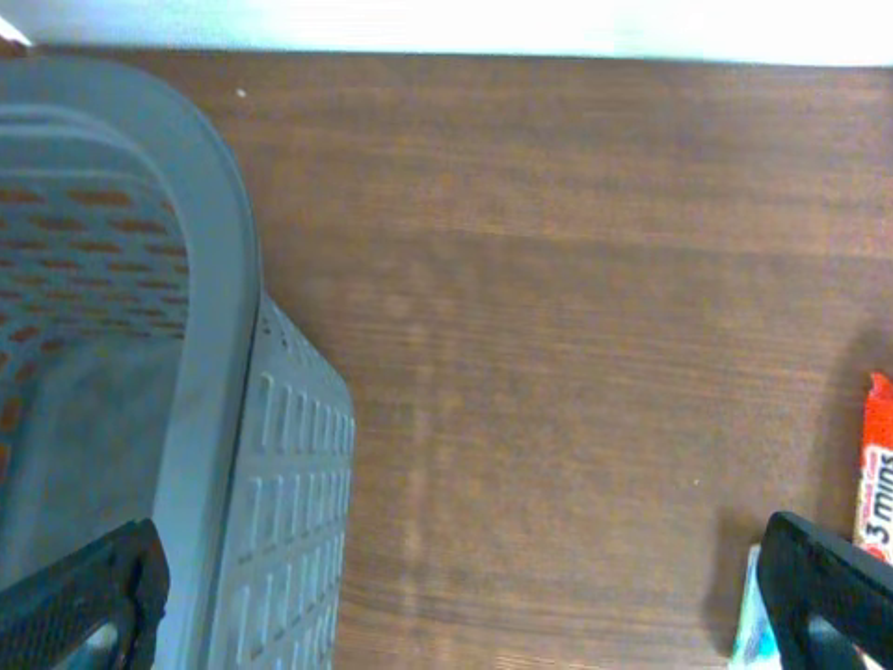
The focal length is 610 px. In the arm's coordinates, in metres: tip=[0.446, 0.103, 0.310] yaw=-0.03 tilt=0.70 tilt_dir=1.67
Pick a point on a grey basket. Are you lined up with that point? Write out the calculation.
Grey basket: pixel (226, 280)
Going straight down, the gripper lands at: (517, 500)
Offset right in the picture ~ -0.066 m
Offset up in the picture ~ 0.060 m
Picture right, in the arm's axes = (cos(yaw), sin(yaw)) = (cos(-0.03), sin(-0.03)) = (1.000, -0.030)
Picture up, in the arm's axes = (-sin(yaw), cos(yaw)) = (0.030, 1.000)
Move = offset right * picture right + offset up * picture up = -0.066 * (1.000, -0.030) + 0.060 * (0.030, 1.000) = (-0.064, 0.062) m
New position = tip + move = (0.446, 0.103) + (-0.064, 0.062) = (0.382, 0.165) m
Distance to move = sqrt((-0.064)**2 + 0.062**2) = 0.089 m
Lined up (within 0.02 m)? 0.089 >= 0.02, so no
